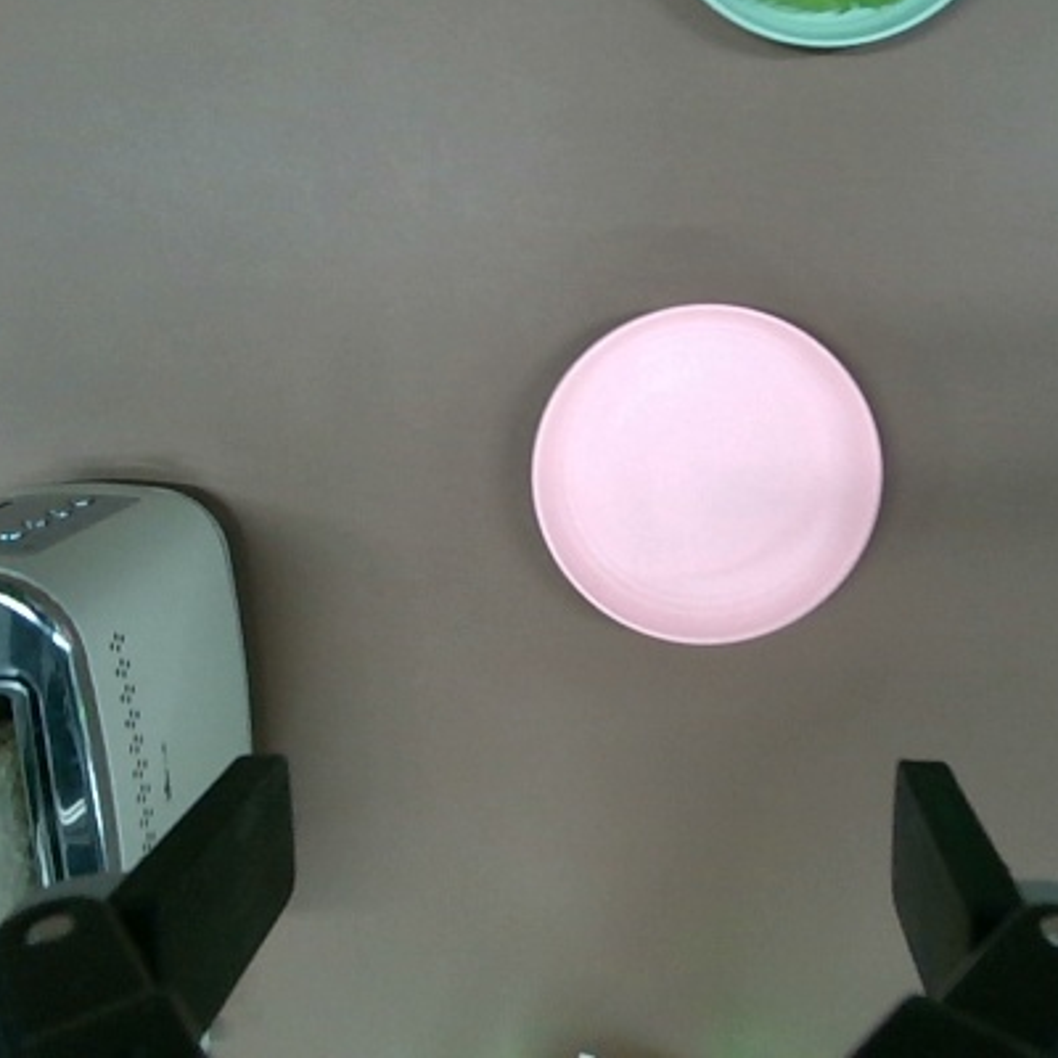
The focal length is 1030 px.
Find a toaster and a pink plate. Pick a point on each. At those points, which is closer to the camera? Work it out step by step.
Toaster: at (62, 614), depth: about 46.1 cm
Pink plate: at (710, 456), depth: about 60.7 cm
Depths: 46.1 < 60.7
Answer: toaster
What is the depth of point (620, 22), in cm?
56.4
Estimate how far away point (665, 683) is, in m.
0.639
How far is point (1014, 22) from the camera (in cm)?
56.2
